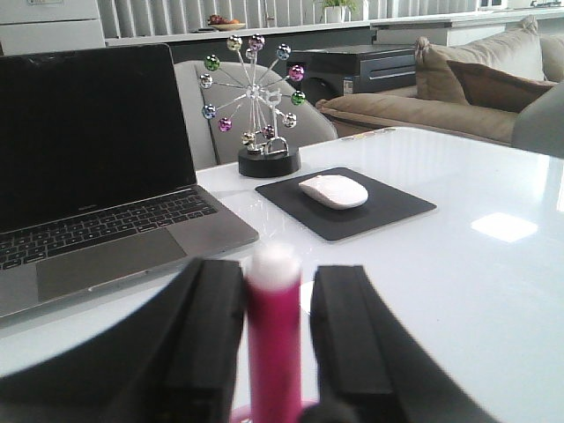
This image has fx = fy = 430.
For the spot at x=374, y=241 and the spot at x=142, y=63, whose distance to the camera is larger? -> The spot at x=142, y=63
Is the gap between the camera and the spot at x=526, y=261 smaller than 29 centimeters? -> No
how far between the spot at x=249, y=239 and the spot at x=374, y=241 -> About 13.7 centimeters
Can you see whether the spot at x=188, y=227 or the spot at x=387, y=106 is farther from the camera? -> The spot at x=387, y=106
